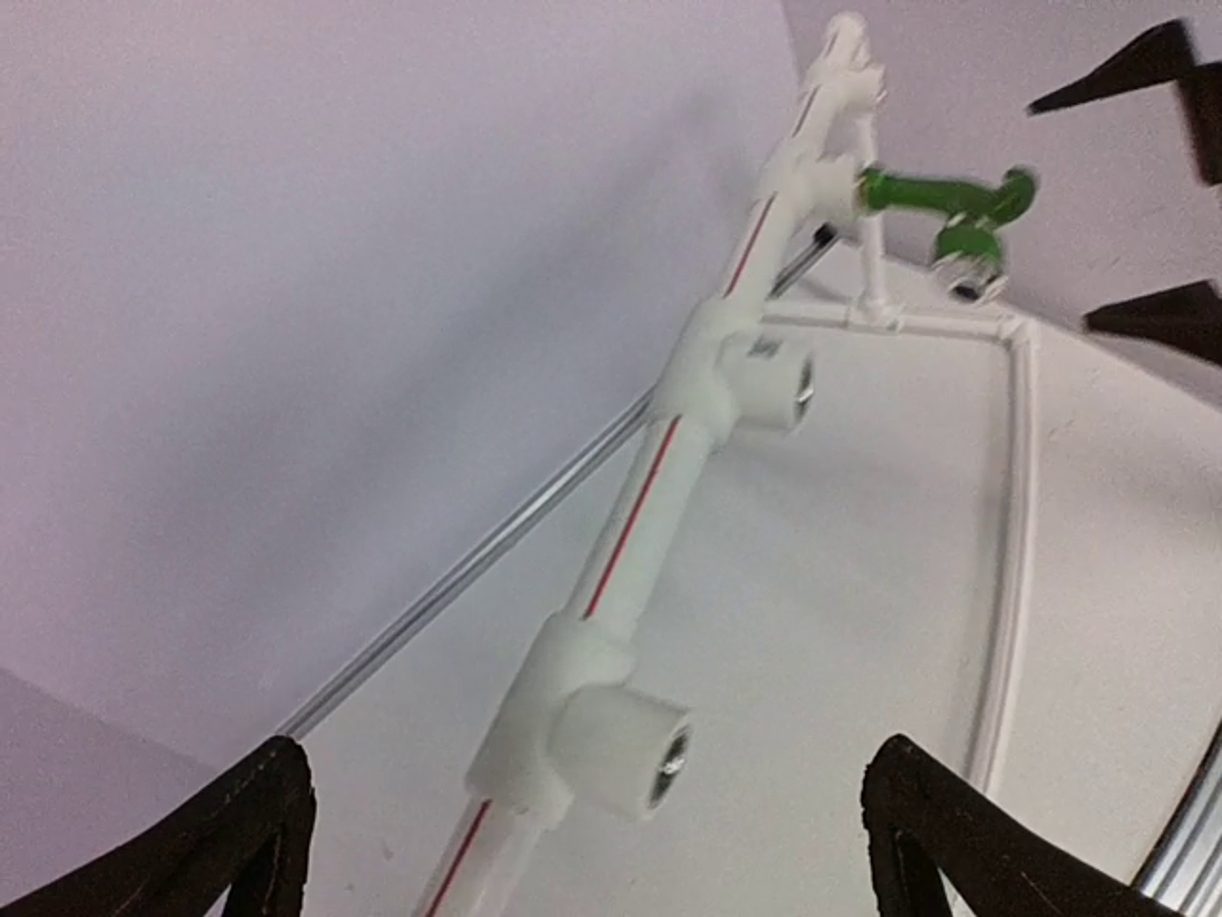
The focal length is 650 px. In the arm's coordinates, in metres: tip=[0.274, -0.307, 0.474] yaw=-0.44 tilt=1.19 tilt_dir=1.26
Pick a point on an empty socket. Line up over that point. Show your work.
Empty socket: pixel (621, 755)
Going straight down, the gripper lands at: (770, 886)
Gap right in the picture ≈ -0.016 m
Gap up in the picture ≈ 0.025 m
Picture right, in the arm's axes = (cos(yaw), sin(yaw)) = (cos(-0.44), sin(-0.44)) = (0.905, -0.426)
Picture up, in the arm's axes = (-sin(yaw), cos(yaw)) = (0.426, 0.905)
Move = gap right × picture right + gap up × picture up = -0.016 × (0.905, -0.426) + 0.025 × (0.426, 0.905) = (-0.004, 0.029) m
Target = tip + move = (0.274, -0.307) + (-0.004, 0.029) = (0.270, -0.278) m
Distance to move = √((-0.004)² + 0.029²) = 0.029 m
Lined up before the move (within 0.02 m)? 0.029 ≥ 0.02, so no
